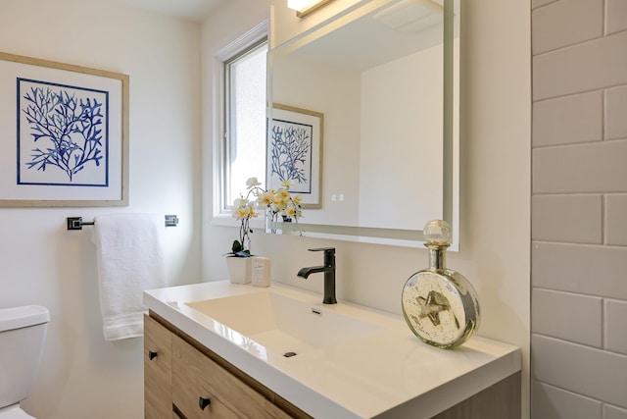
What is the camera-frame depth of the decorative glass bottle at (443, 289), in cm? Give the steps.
Opposite edges: (426, 224), (471, 336)
Real size parallel to the image plane ~ 27.1 cm
Size in pixels = sqrt((471 - 426)**2 + (336 - 224)**2) = 121 px
Focal length ~ 390 px
Depth = focal length * real size / size in pixels = 390 * 27.1 / 121 = 87.3 cm
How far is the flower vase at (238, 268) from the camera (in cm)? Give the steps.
Opposite edges: (238, 256), (238, 284)
Real size parallel to the image plane ~ 11.6 cm
Size in pixels = 284 - 256 = 28 px
Depth = focal length * real size / size in pixels = 390 * 11.6 / 28 = 161.6 cm
